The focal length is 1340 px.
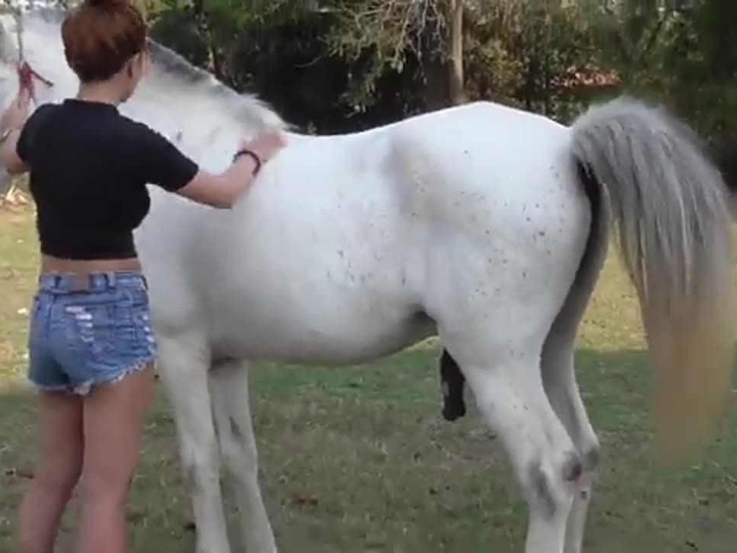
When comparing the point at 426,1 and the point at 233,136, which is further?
the point at 426,1

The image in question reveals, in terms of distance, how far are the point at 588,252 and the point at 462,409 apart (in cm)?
83

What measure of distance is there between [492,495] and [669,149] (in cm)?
193

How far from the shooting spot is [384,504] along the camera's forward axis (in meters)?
5.15

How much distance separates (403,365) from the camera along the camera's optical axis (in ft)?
26.1

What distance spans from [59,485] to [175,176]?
0.91m

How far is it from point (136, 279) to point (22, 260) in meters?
11.3

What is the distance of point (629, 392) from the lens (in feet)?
22.9

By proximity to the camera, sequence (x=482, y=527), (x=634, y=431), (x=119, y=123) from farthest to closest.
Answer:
(x=634, y=431), (x=482, y=527), (x=119, y=123)

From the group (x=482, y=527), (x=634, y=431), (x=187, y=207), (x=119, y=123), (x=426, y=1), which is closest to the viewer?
(x=119, y=123)

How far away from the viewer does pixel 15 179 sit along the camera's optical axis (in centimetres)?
422

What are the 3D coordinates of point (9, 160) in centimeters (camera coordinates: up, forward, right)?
(30, 349, -94)

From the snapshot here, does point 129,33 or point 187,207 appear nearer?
point 129,33

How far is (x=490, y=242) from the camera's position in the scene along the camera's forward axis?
3.78m

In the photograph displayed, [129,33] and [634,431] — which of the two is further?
[634,431]

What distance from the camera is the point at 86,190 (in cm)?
313

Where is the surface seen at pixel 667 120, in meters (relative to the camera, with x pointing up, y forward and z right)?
(0.45, 3.90, 0.86)

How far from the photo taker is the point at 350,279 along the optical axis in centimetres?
394

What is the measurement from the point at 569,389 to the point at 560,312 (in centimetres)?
29

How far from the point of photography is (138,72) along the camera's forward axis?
325cm

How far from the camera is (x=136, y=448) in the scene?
3352mm

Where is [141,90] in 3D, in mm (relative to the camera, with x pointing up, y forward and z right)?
(618, 4441, -753)

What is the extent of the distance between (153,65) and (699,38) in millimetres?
19939
